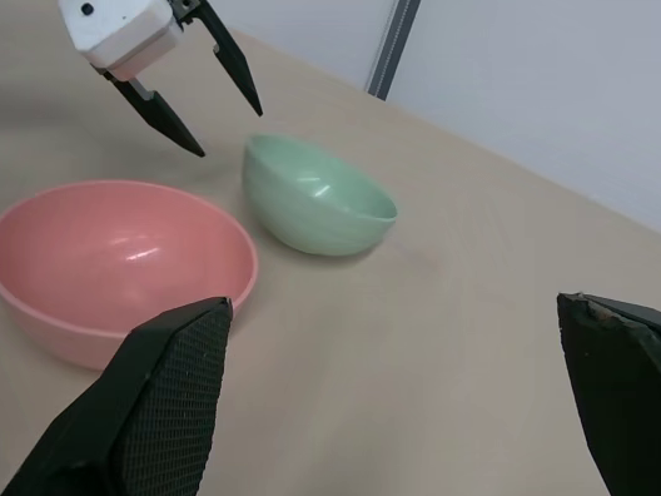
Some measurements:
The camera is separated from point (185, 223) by 324 mm.
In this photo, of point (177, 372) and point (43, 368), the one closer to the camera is point (177, 372).
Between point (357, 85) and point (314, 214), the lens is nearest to point (314, 214).
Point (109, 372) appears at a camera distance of 68 mm.
